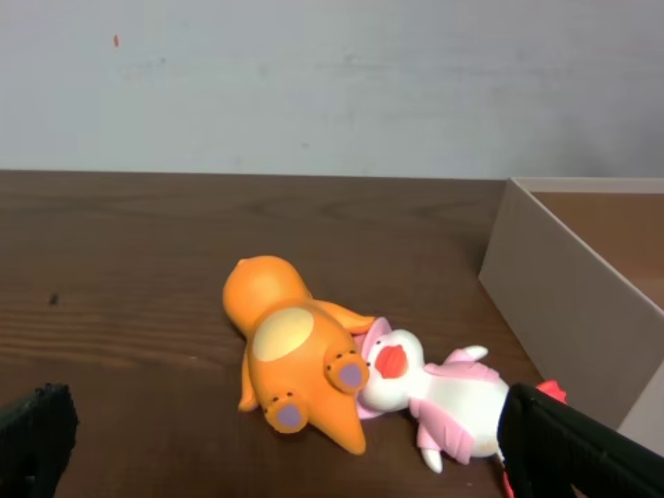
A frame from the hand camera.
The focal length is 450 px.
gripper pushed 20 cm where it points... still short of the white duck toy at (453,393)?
No
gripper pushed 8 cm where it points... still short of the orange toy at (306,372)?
Yes
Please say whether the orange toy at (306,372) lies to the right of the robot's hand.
Yes
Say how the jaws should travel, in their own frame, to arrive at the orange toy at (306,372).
Right: 1.4 cm / down: 9.6 cm / forward: 11.9 cm
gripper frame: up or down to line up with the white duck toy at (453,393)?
Down
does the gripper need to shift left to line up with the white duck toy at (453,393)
No
